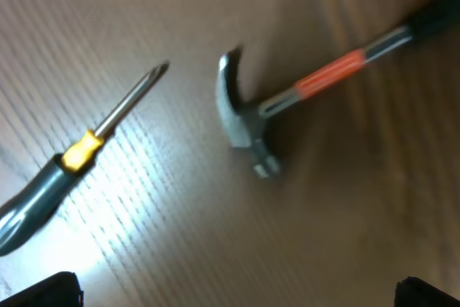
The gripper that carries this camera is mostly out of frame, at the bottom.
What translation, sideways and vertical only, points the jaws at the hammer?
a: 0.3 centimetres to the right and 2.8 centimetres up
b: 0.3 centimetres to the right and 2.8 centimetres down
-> a
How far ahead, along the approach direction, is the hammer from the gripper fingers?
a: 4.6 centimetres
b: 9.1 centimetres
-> b
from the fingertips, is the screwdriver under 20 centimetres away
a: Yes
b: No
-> a
